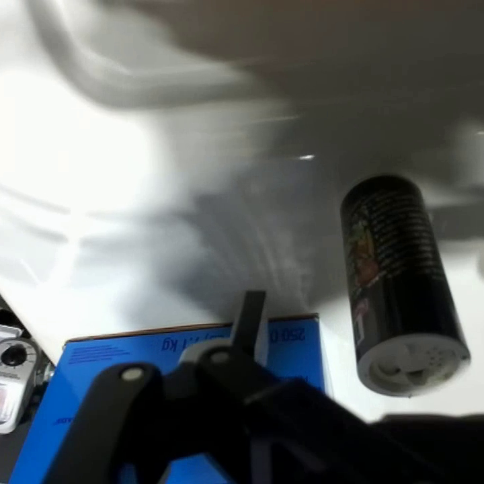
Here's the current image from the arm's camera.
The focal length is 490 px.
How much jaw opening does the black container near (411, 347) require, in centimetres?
roughly 3.7 centimetres

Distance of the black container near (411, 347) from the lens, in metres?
It's 0.165 metres away.

